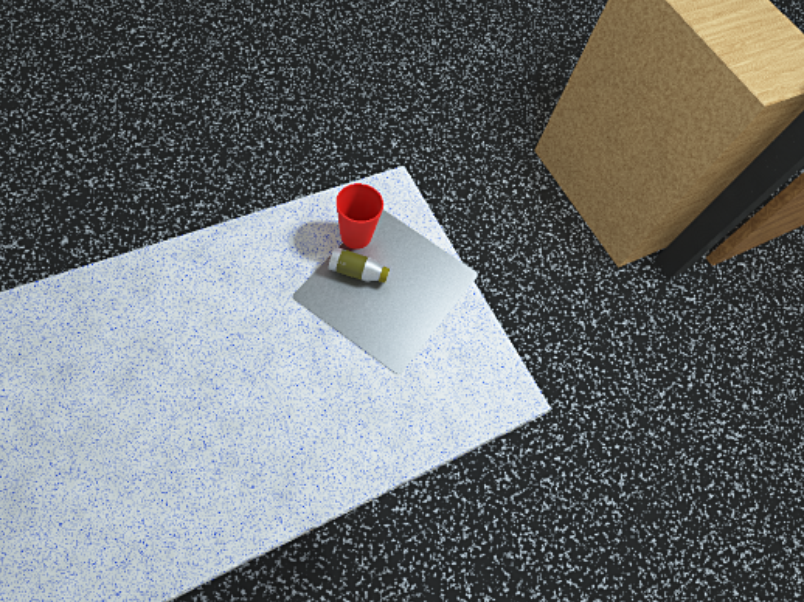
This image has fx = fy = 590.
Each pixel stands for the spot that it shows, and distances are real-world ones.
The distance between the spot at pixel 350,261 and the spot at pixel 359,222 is 8.0 cm.
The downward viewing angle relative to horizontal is 62°.
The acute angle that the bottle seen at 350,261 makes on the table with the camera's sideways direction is 16°.
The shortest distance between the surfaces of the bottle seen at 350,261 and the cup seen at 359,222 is 2.3 cm.
